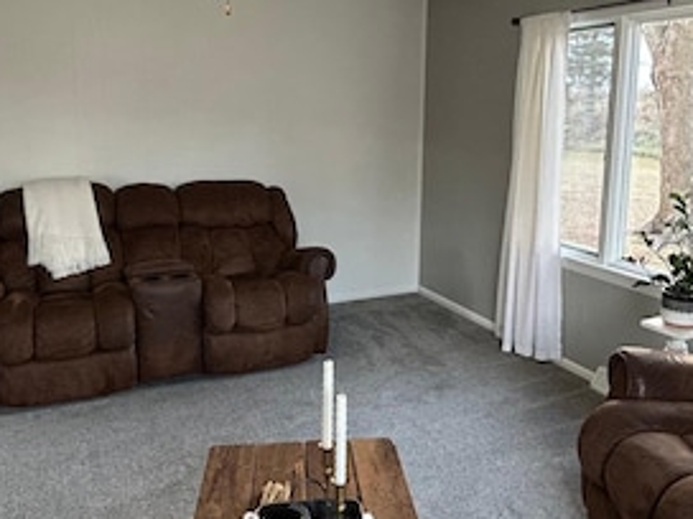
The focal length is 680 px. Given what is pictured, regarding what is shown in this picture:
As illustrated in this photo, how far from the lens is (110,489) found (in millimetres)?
2817

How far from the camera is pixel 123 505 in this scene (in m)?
2.71

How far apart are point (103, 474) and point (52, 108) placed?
7.94 feet

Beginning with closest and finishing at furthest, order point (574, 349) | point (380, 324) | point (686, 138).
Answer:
point (686, 138)
point (574, 349)
point (380, 324)

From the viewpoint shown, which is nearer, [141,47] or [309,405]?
[309,405]

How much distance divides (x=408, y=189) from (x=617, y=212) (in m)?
2.01

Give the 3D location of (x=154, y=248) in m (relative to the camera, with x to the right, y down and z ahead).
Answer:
(-1.17, -0.08, 4.24)

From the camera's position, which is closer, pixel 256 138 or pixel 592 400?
pixel 592 400

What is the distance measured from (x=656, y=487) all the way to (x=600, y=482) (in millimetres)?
331

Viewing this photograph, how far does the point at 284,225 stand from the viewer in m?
4.58

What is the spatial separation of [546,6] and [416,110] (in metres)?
1.58

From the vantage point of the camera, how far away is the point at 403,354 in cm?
421

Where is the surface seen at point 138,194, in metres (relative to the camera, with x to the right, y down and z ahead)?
(-1.29, -0.42, 4.32)

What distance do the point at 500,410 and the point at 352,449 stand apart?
5.02 feet

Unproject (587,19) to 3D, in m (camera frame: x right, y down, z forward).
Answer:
(1.33, -1.33, 3.62)

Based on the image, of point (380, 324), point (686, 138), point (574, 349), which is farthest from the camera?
point (380, 324)

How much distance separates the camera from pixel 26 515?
105 inches

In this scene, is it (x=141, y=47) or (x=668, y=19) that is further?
(x=141, y=47)

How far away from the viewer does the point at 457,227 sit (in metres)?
4.99

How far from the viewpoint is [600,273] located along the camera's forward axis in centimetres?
373

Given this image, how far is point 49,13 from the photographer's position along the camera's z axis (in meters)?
4.15

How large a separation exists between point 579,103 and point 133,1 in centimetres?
286

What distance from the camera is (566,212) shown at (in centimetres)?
405
